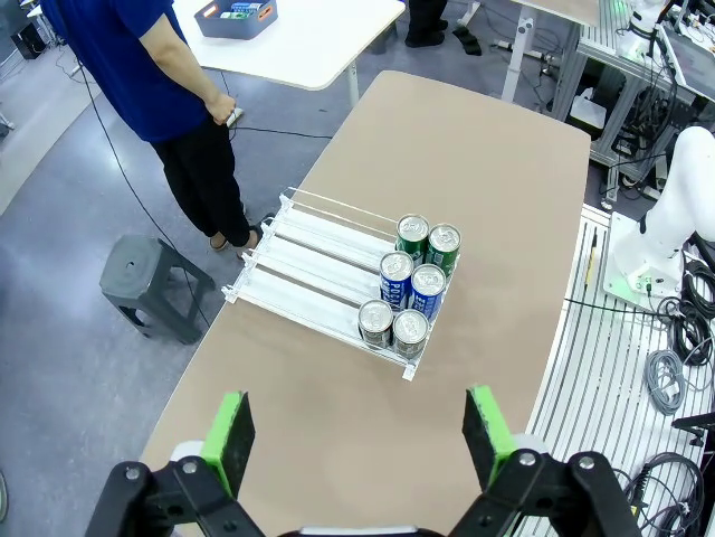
For this image, determine the depth of the point at (297, 165). Measure in metres.
Answer: About 2.11 meters.
Judge whether the point at (322, 349) lies more than 1.7 meters away from the camera.
Answer: Nope.
Which is the far one, the point at (391, 323) or the point at (152, 161)?
Answer: The point at (152, 161).
